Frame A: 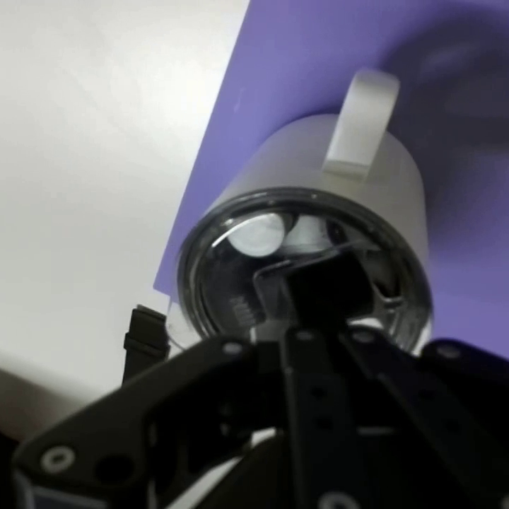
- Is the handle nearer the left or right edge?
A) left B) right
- B
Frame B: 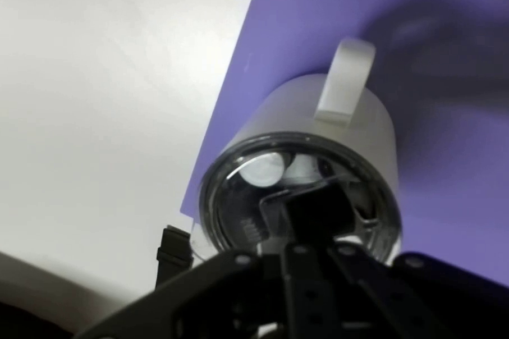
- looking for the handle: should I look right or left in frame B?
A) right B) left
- A
